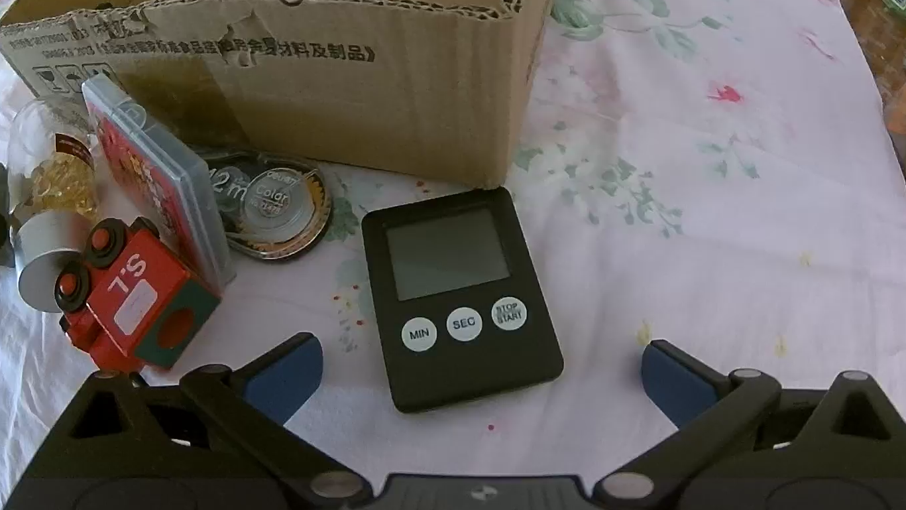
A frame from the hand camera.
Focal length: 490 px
If I push the tape dispenser from its left side, will it move toward the centre or away from the centre of the photo?
toward the centre
Which direction, left or right, in the image should the tape dispenser be carried to place it onto the red toy block near x=128, y=296?
left
In a horizontally flipped print of this photo, which half, left or right, should you tell a friend to check for the part of the cardboard box near x=301, y=71?
right
Shifting my gaze from the red toy block near x=128, y=296 to the black timer in this shot, do my eyes move left or right?
right
Cropping in from just one edge, from which edge, bottom or top, would the tape dispenser survive longer than the red toy block near x=128, y=296?
bottom
